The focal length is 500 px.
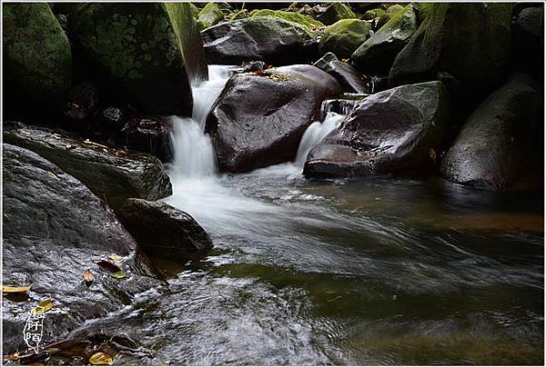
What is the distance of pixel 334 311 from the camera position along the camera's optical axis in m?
3.23

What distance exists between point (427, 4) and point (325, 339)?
32.6ft

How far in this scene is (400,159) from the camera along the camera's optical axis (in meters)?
7.62

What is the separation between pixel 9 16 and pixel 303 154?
4.67 meters

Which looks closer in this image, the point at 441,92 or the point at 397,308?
the point at 397,308

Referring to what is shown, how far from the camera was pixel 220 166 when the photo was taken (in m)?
7.93

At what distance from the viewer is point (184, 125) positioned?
830cm

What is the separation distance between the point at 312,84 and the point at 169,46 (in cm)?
296

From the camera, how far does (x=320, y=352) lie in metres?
2.74

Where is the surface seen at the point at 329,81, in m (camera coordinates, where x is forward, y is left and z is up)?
(9.88, -1.12, 2.01)

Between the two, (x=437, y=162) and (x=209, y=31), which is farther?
(x=209, y=31)

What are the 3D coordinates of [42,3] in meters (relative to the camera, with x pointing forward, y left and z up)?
(6.79, 3.11, 2.43)

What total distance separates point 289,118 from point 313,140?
1.85 feet

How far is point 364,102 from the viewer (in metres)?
8.42

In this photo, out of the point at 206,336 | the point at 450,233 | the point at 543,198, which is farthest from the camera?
the point at 543,198

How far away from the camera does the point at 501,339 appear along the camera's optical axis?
2873 millimetres

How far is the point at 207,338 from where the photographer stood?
2850 mm

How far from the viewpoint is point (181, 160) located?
26.2 ft

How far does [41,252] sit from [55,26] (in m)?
4.74

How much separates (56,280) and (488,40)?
7489mm

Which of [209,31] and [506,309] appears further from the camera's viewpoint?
[209,31]

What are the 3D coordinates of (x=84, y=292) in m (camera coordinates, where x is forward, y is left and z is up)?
(3.08, 1.16, -0.67)

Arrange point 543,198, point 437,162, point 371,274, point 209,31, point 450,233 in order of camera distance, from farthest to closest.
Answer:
1. point 209,31
2. point 437,162
3. point 543,198
4. point 450,233
5. point 371,274
